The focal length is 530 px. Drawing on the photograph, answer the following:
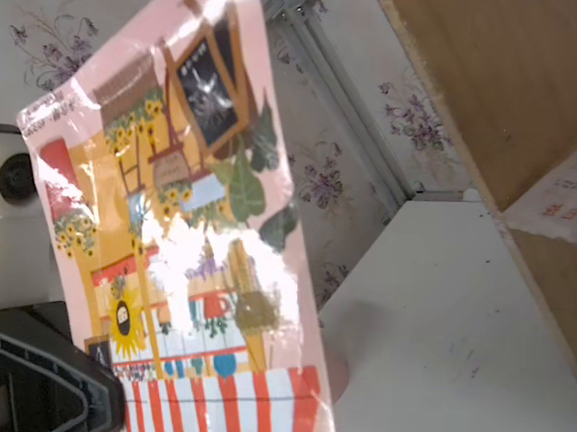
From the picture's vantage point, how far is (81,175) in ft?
0.573

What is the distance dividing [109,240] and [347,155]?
0.825 meters

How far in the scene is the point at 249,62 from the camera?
13.4cm

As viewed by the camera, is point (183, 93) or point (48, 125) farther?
point (48, 125)

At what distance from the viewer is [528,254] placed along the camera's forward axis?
1.538ft

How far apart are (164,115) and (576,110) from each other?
407 mm

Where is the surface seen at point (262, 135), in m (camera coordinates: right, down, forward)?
(-0.007, -0.018, 0.132)

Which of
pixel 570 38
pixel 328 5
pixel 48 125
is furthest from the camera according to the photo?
pixel 328 5

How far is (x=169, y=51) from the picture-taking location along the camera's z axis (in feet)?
0.481

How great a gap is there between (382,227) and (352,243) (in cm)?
7.1

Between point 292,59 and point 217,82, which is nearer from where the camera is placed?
point 217,82

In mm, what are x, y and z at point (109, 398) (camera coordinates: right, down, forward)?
(-60, 57, 167)

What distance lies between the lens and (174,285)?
15.1 centimetres

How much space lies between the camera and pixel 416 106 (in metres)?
0.886

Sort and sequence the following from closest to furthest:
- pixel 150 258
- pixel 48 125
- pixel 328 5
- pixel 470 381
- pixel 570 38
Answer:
pixel 150 258 → pixel 48 125 → pixel 570 38 → pixel 470 381 → pixel 328 5

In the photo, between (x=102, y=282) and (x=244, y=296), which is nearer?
(x=244, y=296)

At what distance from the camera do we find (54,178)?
0.604 feet

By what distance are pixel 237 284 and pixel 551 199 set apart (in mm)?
353

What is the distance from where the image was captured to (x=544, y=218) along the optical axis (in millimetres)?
418

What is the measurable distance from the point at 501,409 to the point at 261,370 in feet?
1.690

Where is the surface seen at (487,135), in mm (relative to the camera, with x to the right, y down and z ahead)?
(140, -53, 432)

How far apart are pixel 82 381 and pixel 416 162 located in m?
0.842

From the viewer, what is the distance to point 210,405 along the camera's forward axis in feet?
0.469
